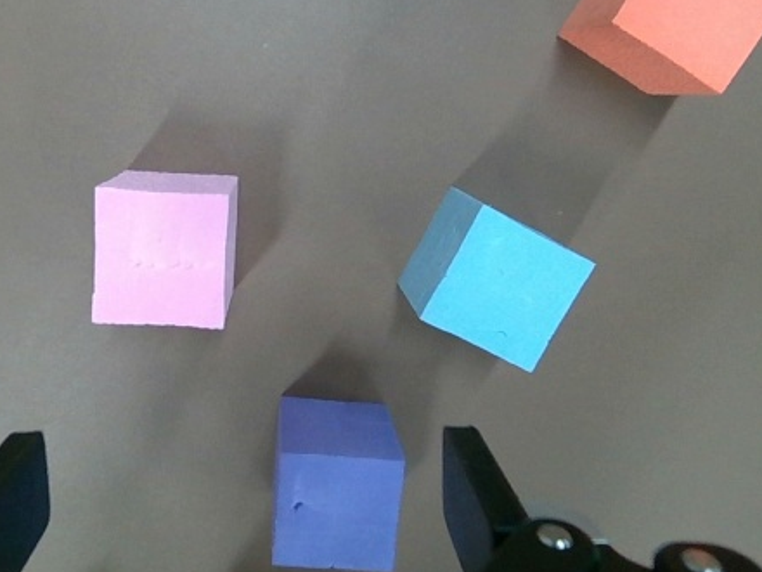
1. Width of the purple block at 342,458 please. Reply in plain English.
About 0.059 m.
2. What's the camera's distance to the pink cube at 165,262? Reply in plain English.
The depth is 0.300 m.
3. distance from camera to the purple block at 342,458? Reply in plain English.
0.316 m from the camera.
